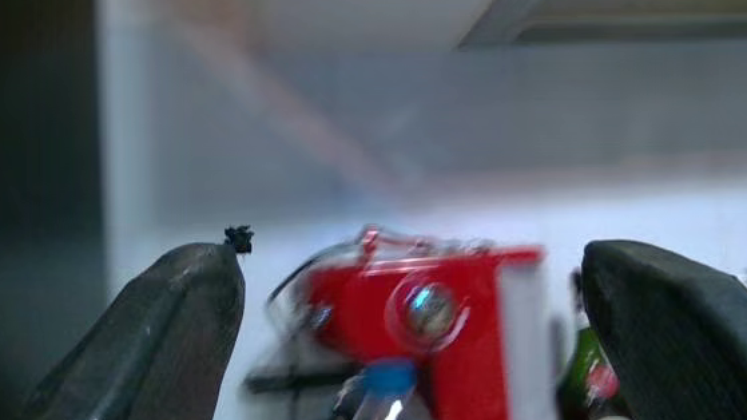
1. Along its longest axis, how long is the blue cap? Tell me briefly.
Around 0.032 m long.
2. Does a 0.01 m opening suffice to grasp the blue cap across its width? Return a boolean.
False
